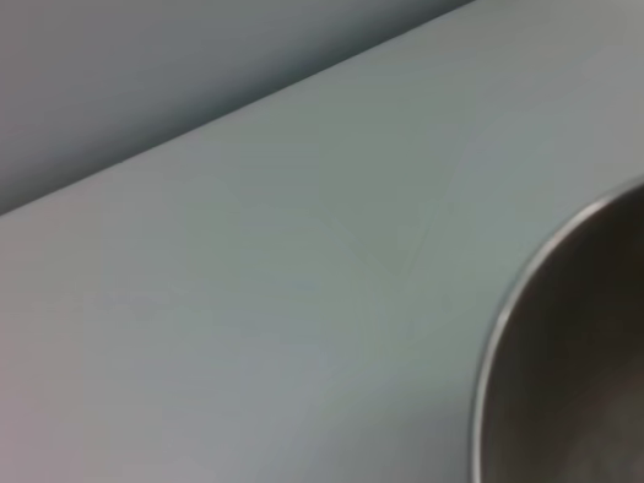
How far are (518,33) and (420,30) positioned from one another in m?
0.058

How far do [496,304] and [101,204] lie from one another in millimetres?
180

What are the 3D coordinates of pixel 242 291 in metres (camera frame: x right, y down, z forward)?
(-0.033, 0.021, 0.311)

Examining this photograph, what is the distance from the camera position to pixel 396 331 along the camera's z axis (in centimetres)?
30.3

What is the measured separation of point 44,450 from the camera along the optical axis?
0.853ft

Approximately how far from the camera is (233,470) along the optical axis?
0.259 metres

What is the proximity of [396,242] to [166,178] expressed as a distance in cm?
11.2

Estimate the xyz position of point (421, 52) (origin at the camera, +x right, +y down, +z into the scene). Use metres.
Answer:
(0.057, -0.108, 0.434)

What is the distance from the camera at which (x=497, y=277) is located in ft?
1.068

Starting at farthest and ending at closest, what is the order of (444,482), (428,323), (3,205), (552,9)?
(552,9) > (3,205) > (428,323) > (444,482)

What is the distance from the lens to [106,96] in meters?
0.352

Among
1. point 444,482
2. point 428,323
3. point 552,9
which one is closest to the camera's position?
point 444,482

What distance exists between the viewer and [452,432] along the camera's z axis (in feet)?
0.900

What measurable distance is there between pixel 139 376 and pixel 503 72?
26.5 cm

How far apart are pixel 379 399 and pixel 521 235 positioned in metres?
0.111

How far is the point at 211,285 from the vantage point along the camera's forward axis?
0.313 meters

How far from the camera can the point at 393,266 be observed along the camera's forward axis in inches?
12.83

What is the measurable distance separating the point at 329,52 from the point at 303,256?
0.530ft

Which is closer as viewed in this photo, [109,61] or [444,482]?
[444,482]

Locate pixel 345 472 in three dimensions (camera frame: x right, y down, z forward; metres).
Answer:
(0.008, 0.081, 0.261)

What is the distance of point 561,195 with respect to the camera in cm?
36.1

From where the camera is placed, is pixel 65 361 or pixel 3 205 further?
pixel 3 205

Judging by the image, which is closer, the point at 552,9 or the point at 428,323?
the point at 428,323
